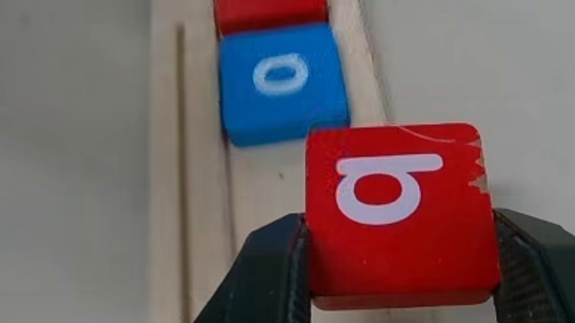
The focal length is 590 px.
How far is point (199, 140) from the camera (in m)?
0.149
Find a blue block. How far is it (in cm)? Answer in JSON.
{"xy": [282, 76], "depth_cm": 15.0}
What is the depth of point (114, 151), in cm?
15.2
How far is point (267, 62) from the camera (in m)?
0.152
